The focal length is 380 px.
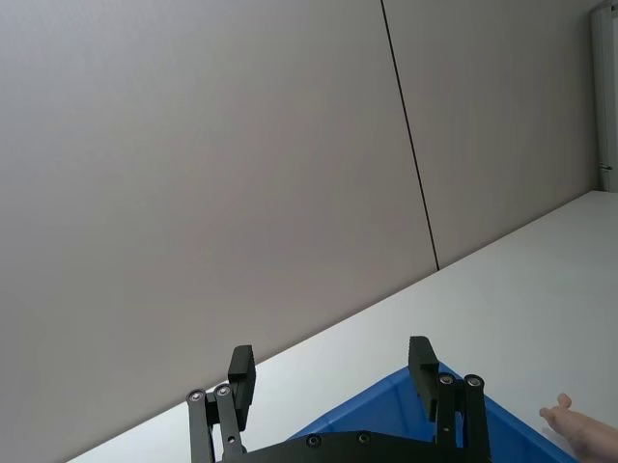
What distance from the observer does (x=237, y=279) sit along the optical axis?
54.3cm

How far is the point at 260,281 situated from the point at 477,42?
52.3 cm

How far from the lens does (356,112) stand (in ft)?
1.870

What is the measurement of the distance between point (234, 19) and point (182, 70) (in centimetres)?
9.5

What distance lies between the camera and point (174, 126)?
47.8 centimetres

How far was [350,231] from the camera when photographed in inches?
23.61

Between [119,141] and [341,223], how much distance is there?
12.79 inches

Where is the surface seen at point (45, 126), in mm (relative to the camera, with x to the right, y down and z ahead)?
(-300, -112, 426)

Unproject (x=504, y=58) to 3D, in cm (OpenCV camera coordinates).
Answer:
(33.3, -28.8, 64.8)

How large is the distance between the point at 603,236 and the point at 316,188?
0.491 metres

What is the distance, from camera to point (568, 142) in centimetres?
74.3

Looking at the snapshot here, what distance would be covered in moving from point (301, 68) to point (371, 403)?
1.403 ft

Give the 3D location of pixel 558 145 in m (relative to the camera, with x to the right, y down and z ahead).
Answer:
(0.483, -0.158, 0.736)

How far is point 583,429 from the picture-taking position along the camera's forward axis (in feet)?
0.979

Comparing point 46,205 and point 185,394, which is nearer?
point 46,205

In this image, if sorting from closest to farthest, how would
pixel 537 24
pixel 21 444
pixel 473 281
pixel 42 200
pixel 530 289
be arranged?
pixel 42 200, pixel 21 444, pixel 530 289, pixel 473 281, pixel 537 24

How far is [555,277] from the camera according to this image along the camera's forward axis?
565mm

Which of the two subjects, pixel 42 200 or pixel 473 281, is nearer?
pixel 42 200

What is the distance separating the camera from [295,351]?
22.54 inches

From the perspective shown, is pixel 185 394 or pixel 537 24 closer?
pixel 185 394

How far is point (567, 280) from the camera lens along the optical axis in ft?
1.804

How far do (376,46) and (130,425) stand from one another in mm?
643

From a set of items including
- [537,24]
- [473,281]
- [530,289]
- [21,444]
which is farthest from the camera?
[537,24]
